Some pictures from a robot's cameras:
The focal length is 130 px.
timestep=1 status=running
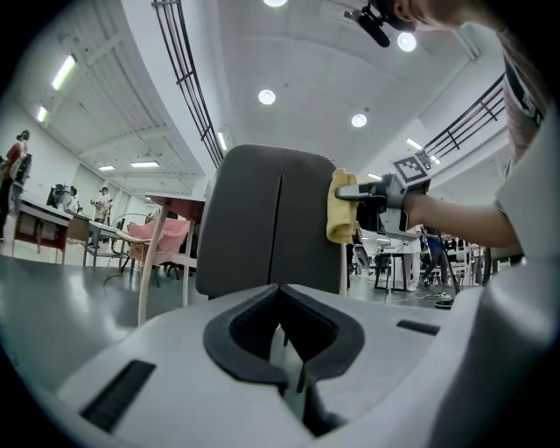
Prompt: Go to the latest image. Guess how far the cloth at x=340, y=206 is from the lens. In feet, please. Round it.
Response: approximately 1 ft

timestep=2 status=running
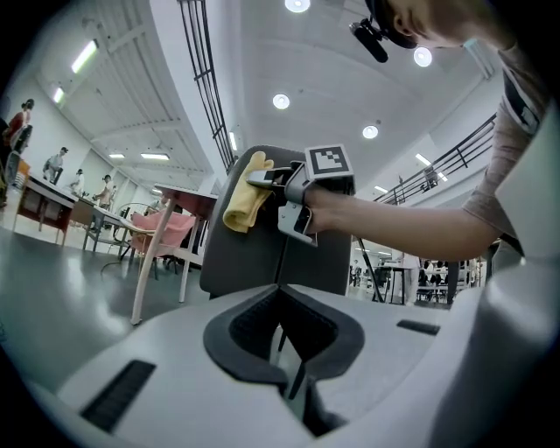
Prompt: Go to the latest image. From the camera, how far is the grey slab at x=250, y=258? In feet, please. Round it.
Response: approximately 1 ft

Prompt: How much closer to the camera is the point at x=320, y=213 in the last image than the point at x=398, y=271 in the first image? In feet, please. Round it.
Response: 9 ft

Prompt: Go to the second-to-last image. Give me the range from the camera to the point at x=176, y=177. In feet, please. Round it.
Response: approximately 12 ft

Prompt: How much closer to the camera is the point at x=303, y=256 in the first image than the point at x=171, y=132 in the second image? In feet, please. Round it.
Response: 6 ft

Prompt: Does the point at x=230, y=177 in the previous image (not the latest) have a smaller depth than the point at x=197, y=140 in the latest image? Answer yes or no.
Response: yes

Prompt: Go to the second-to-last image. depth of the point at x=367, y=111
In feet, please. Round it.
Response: approximately 11 ft

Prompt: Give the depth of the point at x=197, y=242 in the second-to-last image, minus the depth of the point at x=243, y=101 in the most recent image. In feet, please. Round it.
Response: -3 ft

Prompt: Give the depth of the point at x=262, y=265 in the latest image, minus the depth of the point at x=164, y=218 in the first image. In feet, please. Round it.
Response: -1 ft

